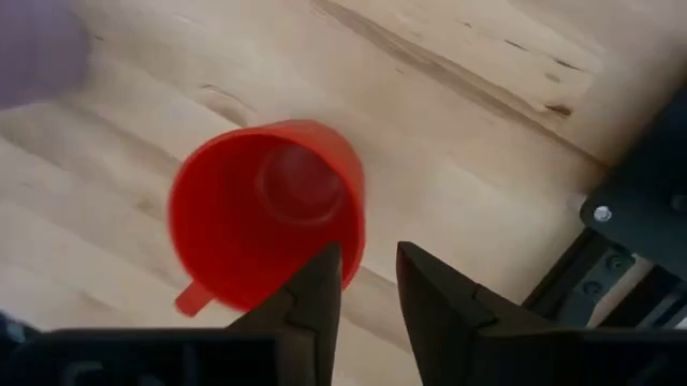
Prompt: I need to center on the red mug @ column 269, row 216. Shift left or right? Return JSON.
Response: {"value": "left"}

